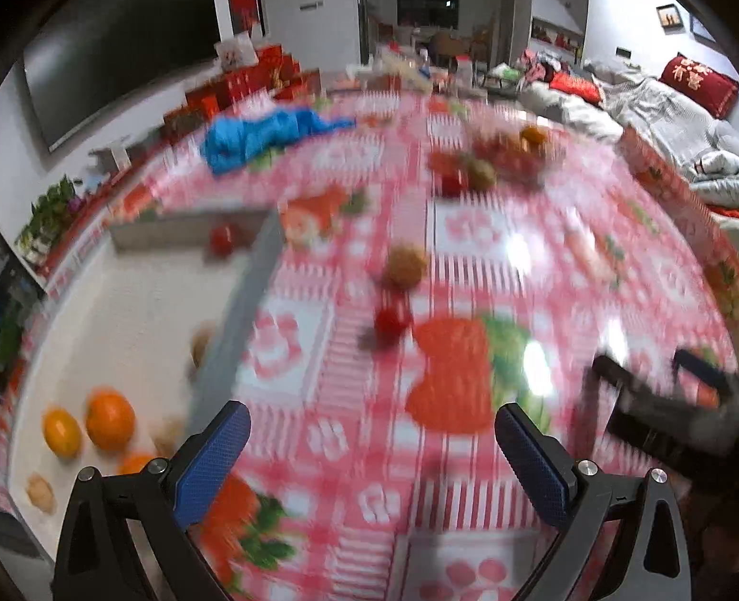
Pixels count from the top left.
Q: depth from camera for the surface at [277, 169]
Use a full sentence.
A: In camera coordinates, the surface at [277, 169] has a depth of 30.0 cm.
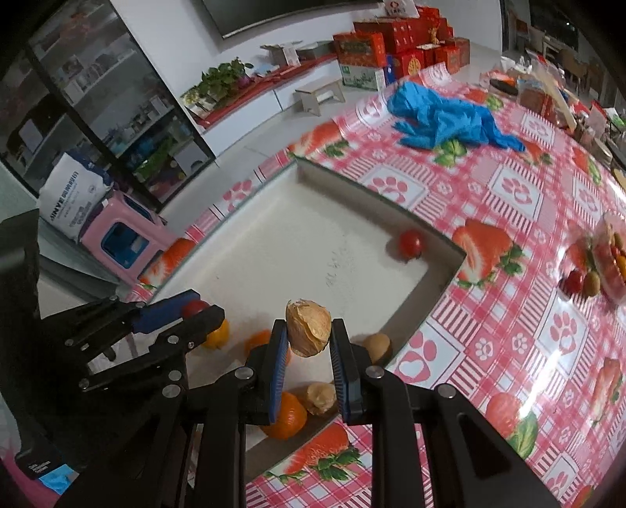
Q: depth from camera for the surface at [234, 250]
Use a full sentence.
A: In camera coordinates, the surface at [234, 250] has a depth of 26.2 cm.
